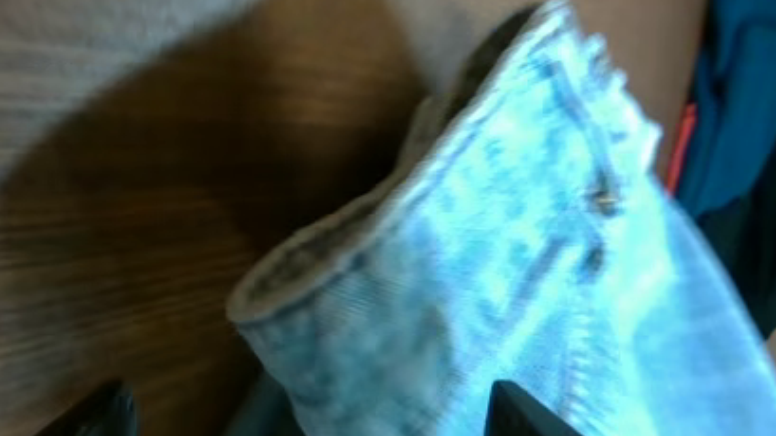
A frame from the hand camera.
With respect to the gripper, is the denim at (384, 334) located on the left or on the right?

right

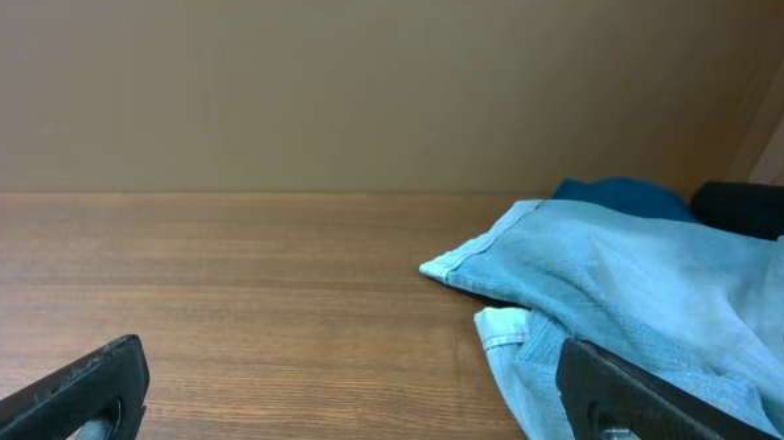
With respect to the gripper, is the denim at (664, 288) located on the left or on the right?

right

